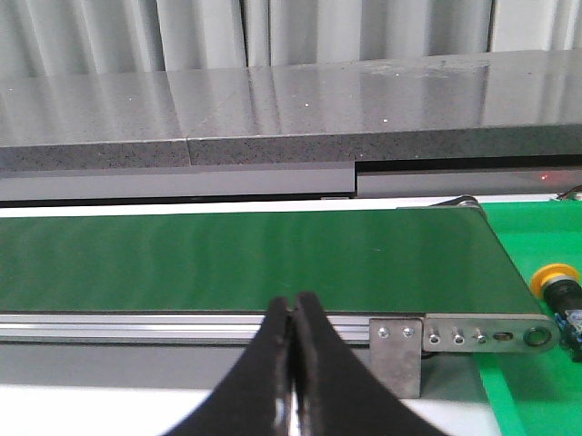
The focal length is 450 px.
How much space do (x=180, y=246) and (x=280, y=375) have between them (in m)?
0.33

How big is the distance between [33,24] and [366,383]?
1307mm

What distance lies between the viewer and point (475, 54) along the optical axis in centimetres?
104.3

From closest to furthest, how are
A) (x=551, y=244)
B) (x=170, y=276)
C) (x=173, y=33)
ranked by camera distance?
(x=170, y=276) < (x=551, y=244) < (x=173, y=33)

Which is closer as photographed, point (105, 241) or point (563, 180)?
point (105, 241)

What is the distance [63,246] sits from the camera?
1.332ft

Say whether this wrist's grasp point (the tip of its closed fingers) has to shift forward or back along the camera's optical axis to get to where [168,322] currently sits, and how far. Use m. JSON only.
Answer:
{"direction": "forward", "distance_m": 0.197}

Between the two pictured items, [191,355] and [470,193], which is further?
[470,193]

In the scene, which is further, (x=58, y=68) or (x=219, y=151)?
(x=58, y=68)

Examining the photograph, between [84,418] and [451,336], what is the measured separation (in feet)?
0.86

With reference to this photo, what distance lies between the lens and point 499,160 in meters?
0.59

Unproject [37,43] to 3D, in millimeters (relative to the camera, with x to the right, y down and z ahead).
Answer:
(-628, -413, 1133)

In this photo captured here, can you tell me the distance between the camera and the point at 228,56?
44.11 inches

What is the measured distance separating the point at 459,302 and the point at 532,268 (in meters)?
0.20

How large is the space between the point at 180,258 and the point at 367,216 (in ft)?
0.57

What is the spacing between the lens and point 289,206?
612 mm

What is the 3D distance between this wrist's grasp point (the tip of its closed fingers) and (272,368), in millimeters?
38

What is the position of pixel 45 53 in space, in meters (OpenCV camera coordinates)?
(-0.609, -0.388, 1.136)

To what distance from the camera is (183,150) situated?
1.987 feet

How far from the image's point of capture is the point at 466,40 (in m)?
1.06

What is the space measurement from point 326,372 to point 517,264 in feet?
1.44

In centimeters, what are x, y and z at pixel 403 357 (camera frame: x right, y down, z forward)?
(7.7, 10.0, 30.1)

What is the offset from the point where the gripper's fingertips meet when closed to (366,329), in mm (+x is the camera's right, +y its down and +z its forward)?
(49, 49, 183)

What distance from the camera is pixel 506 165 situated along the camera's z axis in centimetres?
59.1

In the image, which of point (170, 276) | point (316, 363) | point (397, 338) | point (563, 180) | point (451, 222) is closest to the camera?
point (316, 363)

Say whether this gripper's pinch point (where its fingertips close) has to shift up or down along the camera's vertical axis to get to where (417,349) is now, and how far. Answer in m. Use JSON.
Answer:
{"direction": "down", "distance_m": 0.062}

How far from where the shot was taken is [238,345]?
342 millimetres
